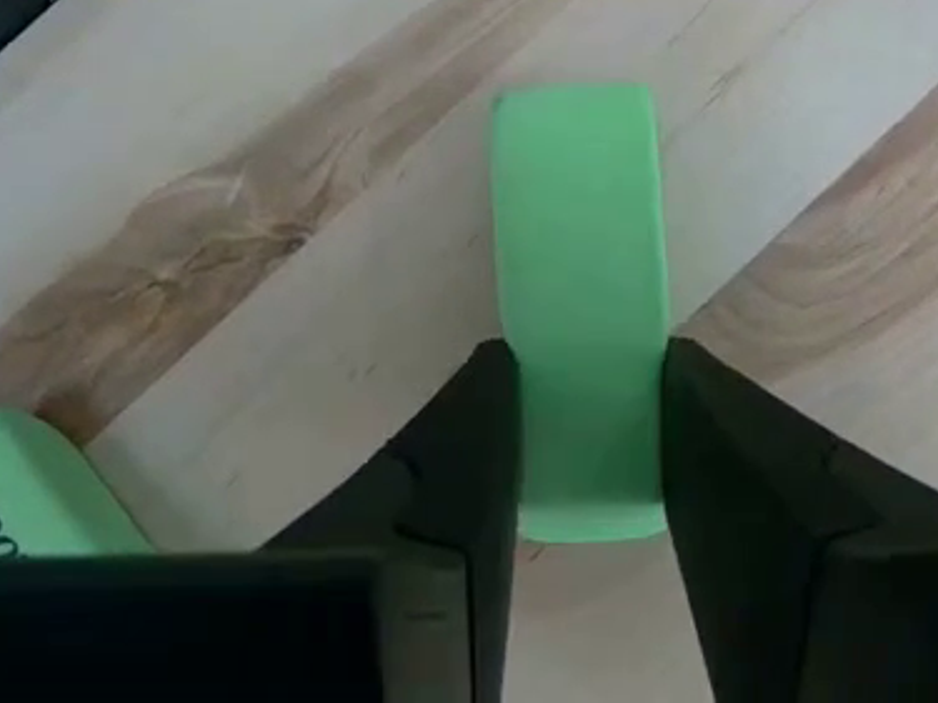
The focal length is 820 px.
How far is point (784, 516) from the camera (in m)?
0.067
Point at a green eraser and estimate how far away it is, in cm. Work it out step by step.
Pixel: (574, 161)
Opposite edges: (570, 85), (598, 542)
Apparent size = sqrt((598 - 570)^2 + (542 - 85)^2) = 458 px
Real size: about 5.6 cm
Distance = focal length * real size / apparent size = 820 * 5.6 / 458 = 10.0 cm
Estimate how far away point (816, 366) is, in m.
0.109
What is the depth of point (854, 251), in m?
0.110
